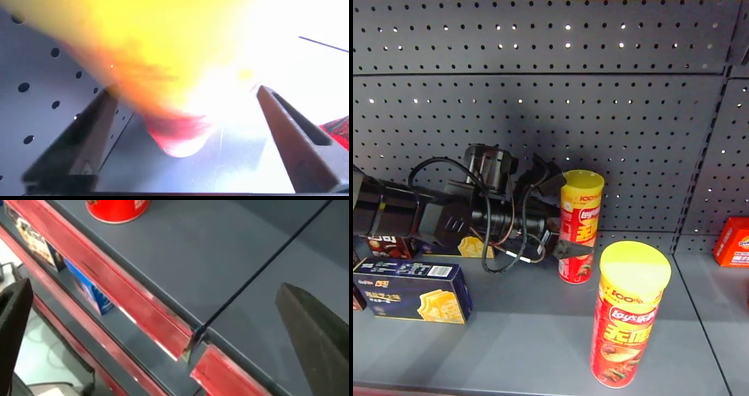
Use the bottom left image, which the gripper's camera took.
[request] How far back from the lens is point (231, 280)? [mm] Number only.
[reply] 283
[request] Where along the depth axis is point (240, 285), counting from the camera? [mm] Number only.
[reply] 281
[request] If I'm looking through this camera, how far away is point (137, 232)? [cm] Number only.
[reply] 30.7
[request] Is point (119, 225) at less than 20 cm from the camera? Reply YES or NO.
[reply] NO
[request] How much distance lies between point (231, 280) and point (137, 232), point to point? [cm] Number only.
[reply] 10.0
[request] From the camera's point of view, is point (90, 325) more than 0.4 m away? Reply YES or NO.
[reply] YES
